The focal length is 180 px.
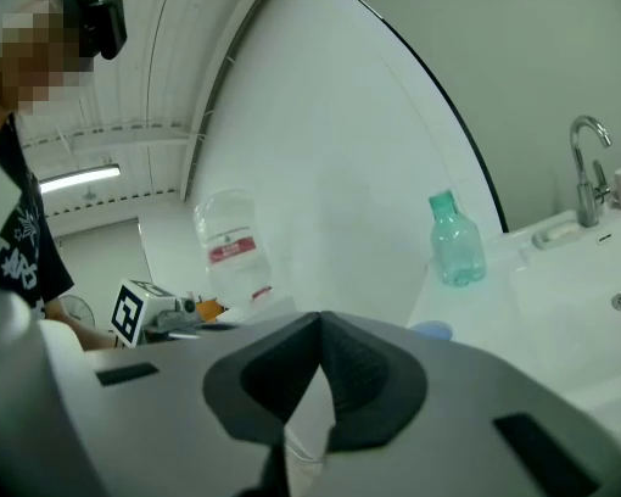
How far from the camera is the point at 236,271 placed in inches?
27.93

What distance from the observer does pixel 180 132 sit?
5.722 feet

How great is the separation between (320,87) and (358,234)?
0.691 metres

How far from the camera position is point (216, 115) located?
1.522 m

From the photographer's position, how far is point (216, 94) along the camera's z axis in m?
1.426

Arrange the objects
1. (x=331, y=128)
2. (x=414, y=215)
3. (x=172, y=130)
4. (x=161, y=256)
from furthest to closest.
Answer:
(x=161, y=256) > (x=172, y=130) > (x=331, y=128) > (x=414, y=215)

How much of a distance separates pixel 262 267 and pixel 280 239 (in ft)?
1.417

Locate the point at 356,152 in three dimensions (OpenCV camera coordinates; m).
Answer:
(0.179, -0.370, 0.640)

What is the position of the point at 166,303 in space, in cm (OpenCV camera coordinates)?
(-18.5, 7.7, 20.3)

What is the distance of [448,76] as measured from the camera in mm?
389

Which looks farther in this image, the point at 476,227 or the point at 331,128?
the point at 331,128

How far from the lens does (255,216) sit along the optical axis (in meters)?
0.831

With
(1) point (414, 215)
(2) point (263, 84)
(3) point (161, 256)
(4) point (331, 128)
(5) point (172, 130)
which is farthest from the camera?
(3) point (161, 256)

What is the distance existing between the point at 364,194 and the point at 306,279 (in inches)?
25.33

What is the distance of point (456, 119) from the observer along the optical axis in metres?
0.365

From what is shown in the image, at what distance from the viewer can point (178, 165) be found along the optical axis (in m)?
2.463

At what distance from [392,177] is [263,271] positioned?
0.639m

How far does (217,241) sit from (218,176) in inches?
57.71

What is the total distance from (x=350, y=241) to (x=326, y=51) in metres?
0.884

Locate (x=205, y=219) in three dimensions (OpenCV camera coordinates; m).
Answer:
(-0.431, -0.107, 0.688)

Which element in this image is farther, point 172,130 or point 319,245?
point 172,130

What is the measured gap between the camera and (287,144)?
89.2 cm

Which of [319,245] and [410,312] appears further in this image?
[319,245]
